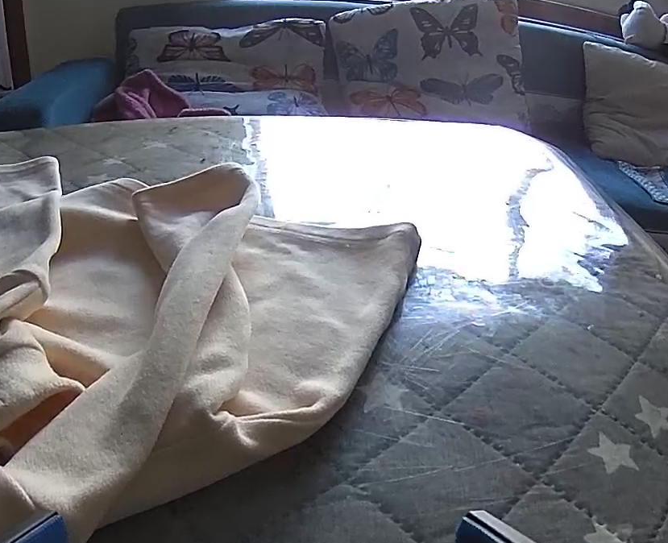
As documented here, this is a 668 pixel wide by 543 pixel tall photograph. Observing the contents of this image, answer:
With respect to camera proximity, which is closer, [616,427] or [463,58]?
[616,427]

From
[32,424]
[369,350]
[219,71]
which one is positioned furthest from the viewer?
[219,71]

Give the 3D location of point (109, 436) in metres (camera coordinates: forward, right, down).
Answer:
(0.182, -0.073, 0.053)

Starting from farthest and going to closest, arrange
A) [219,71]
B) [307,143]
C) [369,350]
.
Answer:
1. [219,71]
2. [307,143]
3. [369,350]

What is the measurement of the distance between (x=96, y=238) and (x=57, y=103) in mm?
1145

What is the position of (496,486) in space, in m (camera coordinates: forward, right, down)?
(0.209, 0.063, 0.078)

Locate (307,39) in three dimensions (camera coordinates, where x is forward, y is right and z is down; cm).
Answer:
(175.3, -6.5, -71.9)

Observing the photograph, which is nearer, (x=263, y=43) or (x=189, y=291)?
(x=189, y=291)

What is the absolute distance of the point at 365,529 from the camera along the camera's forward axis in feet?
0.618

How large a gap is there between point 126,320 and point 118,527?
4.78 inches

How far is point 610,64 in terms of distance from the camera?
1.833 metres

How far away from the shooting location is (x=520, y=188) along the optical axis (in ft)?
1.580

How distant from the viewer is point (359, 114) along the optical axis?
1782mm

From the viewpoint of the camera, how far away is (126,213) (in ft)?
1.232

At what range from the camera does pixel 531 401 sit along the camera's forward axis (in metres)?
0.253

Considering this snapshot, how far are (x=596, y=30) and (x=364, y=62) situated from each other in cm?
119.6

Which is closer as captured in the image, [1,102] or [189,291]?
[189,291]

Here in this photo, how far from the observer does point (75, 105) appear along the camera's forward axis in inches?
55.24

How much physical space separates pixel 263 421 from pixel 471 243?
223 mm

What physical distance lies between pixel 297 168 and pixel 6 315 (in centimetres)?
29.7

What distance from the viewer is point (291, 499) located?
0.198 meters

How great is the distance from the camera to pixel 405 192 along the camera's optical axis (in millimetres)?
453

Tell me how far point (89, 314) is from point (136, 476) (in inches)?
4.95
